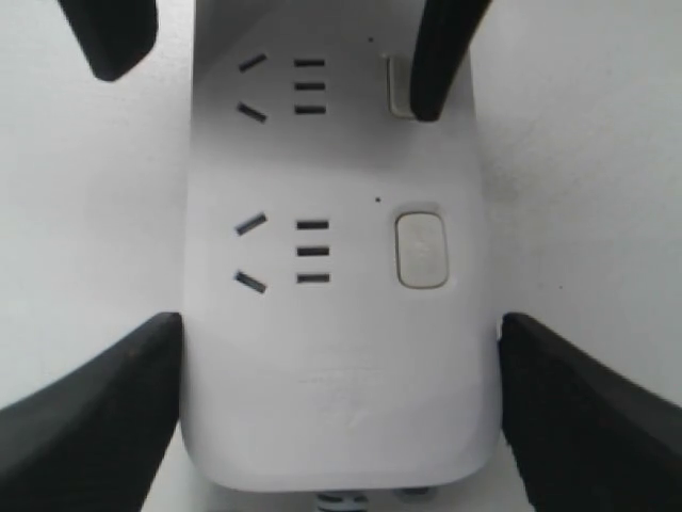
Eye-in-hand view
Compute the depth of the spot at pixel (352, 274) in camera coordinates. 11.7 cm
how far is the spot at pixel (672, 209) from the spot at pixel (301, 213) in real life 11.0 cm
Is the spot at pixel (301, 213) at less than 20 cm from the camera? Yes
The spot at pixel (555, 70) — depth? 16.2 cm
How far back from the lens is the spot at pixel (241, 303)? 11.6 cm
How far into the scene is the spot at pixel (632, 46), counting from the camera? 16.4 cm
